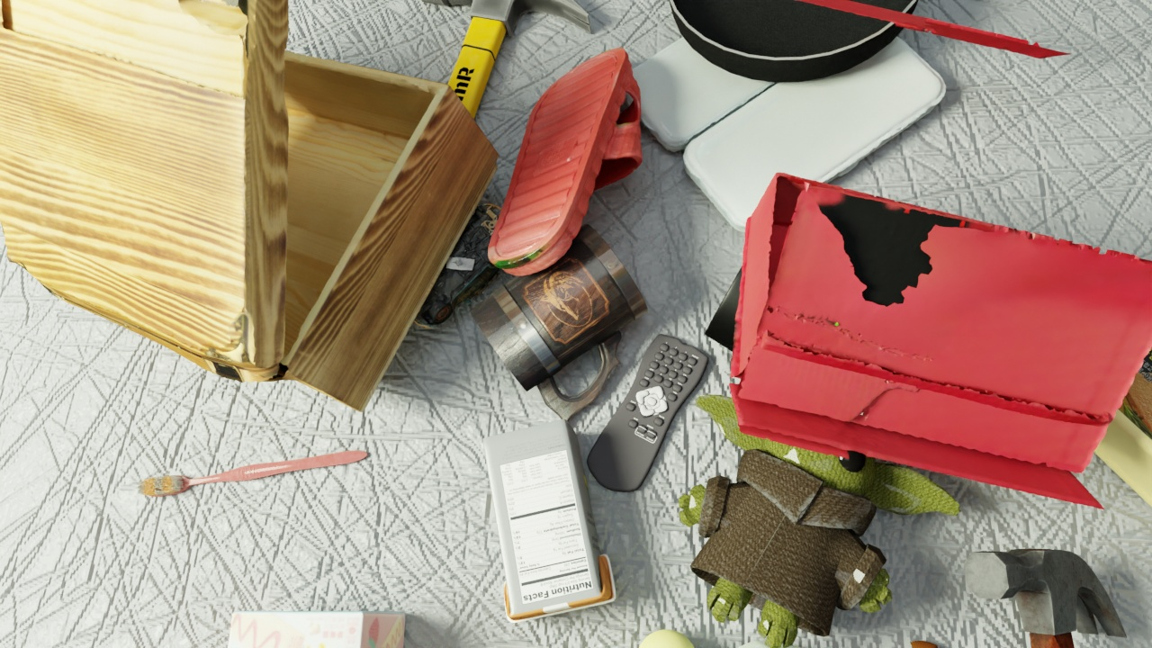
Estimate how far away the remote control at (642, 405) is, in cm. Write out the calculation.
Edge pixels: (685, 342), (603, 487)
True span across the view ≈ 12.3 cm
Span in the image = sqrt((685 - 603)^2 + (487 - 342)^2) = 167 px
Focal length ≈ 830 px
Depth = focal length * true span / span in the image = 830 * 12.3 / 167 = 61.1 cm
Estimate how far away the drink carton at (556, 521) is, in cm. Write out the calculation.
Edge pixels: (526, 428), (563, 612)
True span across the view ≈ 13.1 cm
Span in the image = sqrt((563 - 526)^2 + (612 - 428)^2) = 188 px
Depth = focal length * true span / span in the image = 830 * 13.1 / 188 = 57.8 cm
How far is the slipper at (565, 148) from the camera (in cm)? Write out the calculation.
Edge pixels: (635, 79), (487, 256)
True span across the view ≈ 17.9 cm
Span in the image = sqrt((635 - 487)^2 + (256 - 79)^2) = 231 px
Depth = focal length * true span / span in the image = 830 * 17.9 / 231 = 64.3 cm
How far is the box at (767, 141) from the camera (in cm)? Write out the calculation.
Edge pixels: (641, 95), (945, 95)
True span across the view ≈ 24.7 cm
Span in the image = 945 - 641 = 304 px
Depth = focal length * true span / span in the image = 830 * 24.7 / 304 = 67.4 cm
